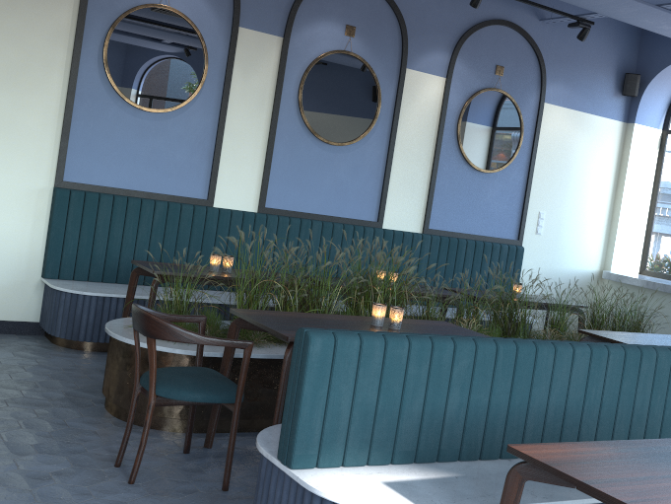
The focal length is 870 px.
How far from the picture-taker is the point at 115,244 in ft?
22.9

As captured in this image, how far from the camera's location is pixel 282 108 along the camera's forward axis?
25.0ft

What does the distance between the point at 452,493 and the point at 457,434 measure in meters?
0.40

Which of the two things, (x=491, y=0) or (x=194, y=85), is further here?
(x=491, y=0)

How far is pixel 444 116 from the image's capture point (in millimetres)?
8449

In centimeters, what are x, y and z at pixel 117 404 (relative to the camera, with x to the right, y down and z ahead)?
(-122, 85, 497)

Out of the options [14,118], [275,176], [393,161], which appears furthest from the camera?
[393,161]

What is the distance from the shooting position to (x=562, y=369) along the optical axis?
3758mm

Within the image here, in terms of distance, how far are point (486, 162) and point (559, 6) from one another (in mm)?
1866

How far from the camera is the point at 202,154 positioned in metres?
7.31

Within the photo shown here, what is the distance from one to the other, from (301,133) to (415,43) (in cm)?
148

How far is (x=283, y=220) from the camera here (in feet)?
25.2

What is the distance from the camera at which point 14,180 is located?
6.62 meters

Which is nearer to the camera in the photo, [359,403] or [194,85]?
[359,403]

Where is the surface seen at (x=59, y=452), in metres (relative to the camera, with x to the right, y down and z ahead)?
(-1.34, 0.97, 4.33)

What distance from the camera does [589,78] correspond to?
9.36 metres

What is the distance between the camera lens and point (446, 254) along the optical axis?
28.3ft

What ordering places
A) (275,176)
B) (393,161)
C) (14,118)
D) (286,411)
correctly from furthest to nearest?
(393,161) → (275,176) → (14,118) → (286,411)

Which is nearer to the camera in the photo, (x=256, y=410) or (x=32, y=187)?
(x=256, y=410)

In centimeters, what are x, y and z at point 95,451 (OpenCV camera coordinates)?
(-119, 99, 442)

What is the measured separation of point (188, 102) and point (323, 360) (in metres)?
4.47

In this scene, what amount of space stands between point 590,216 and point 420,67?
2820mm

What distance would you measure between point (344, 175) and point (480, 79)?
1810 millimetres
